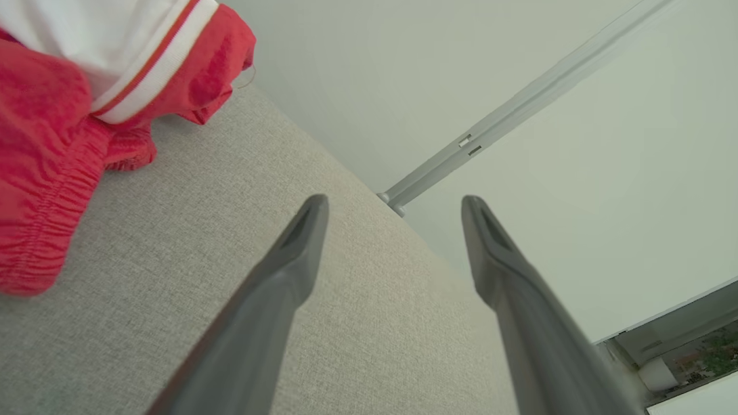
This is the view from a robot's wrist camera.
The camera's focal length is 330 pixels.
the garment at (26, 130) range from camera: 13cm
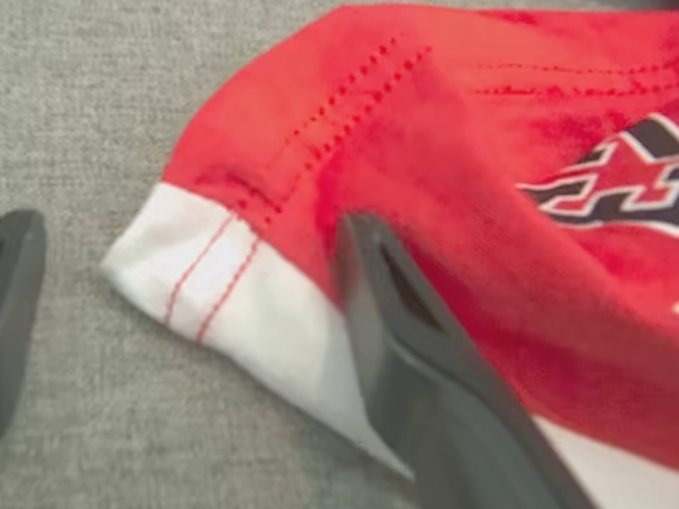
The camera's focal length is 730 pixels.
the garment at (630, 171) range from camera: 12cm
